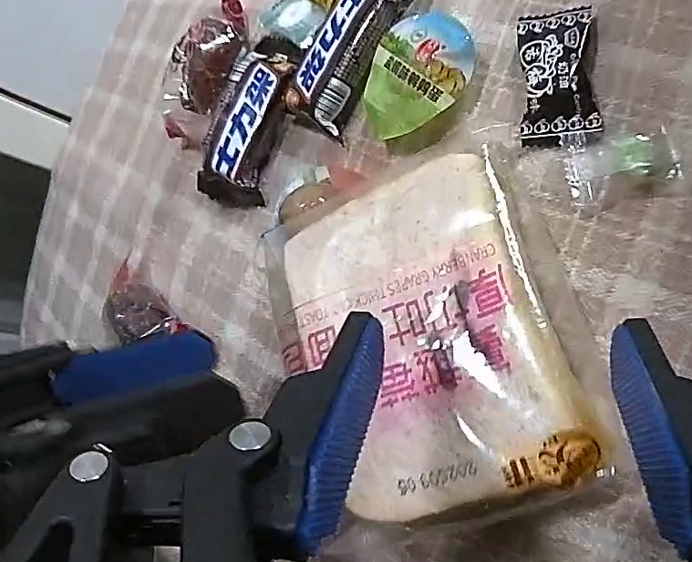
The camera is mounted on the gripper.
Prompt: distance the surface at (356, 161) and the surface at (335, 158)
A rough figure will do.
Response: 1 cm

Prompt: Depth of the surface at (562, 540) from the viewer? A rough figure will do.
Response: 16 cm

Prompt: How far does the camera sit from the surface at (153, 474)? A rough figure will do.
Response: 8 cm

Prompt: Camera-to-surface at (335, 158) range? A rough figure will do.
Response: 23 cm

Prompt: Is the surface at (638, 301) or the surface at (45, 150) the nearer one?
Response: The surface at (638, 301)

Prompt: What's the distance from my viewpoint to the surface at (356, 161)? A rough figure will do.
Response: 23 cm

